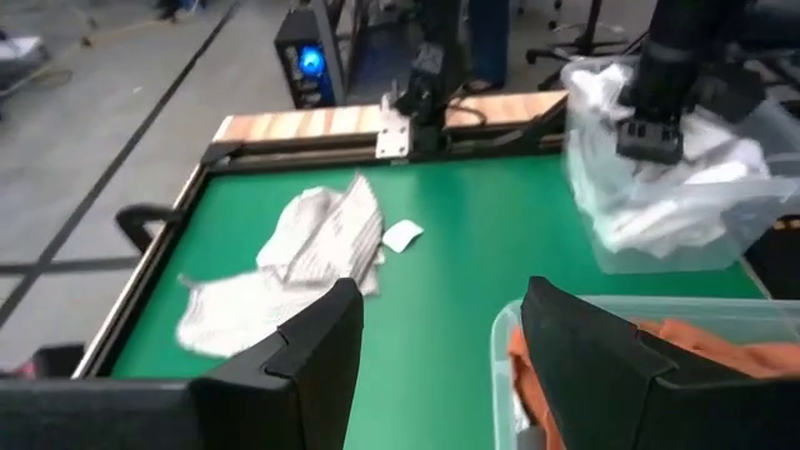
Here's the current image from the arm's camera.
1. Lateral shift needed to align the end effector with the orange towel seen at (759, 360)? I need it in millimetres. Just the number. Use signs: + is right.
224
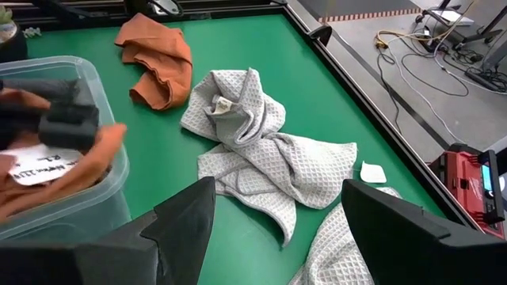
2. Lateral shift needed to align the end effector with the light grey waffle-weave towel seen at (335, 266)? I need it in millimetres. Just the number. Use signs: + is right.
82
